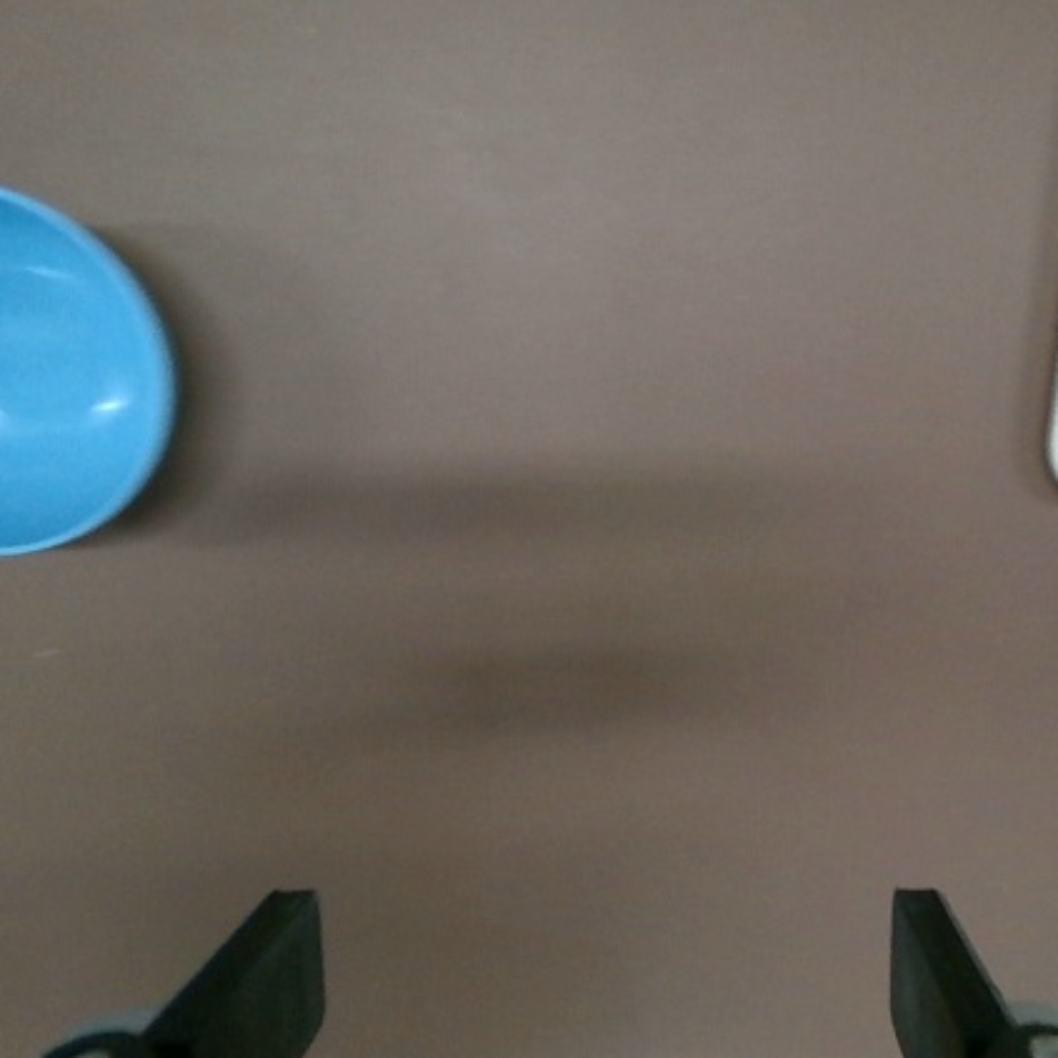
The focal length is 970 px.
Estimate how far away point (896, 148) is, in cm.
42.9
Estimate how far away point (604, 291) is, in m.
0.424
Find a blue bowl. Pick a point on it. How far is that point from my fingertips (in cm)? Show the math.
Where the fingertips would meet: pixel (610, 912), depth ≈ 16.4 cm
Blue bowl: pixel (16, 346), depth ≈ 38.3 cm
Ahead = object depth - fingertip depth = 38.3 - 16.4 = 21.9 cm
Right of the fingertips ≈ -25.1 cm
Down from the fingertips ≈ -14.2 cm
Straight-line distance = sqrt(ahead^2 + right^2 + down^2) = sqrt(21.9^2 + (-25.1)^2 + (-14.2)^2) = 36.2 cm
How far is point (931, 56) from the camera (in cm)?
42.3
